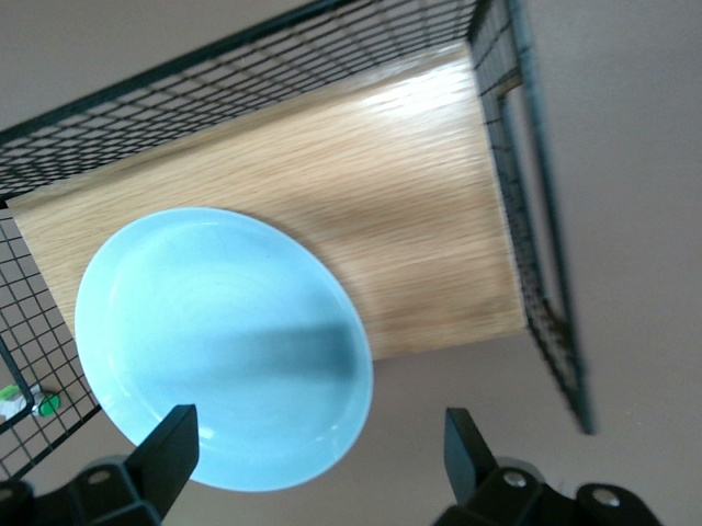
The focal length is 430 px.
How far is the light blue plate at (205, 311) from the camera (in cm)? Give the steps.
Physical size ≈ 18.2 cm
Edge pixels: (88, 265), (360, 430)
Apparent size = √((360 − 88)² + (430 − 265)²) = 318 px
Distance = focal length × physical size / apparent size = 430 × 18.2 / 318 = 24.6 cm
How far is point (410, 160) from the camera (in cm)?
21.6
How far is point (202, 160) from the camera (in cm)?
23.5
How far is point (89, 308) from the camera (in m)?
0.255
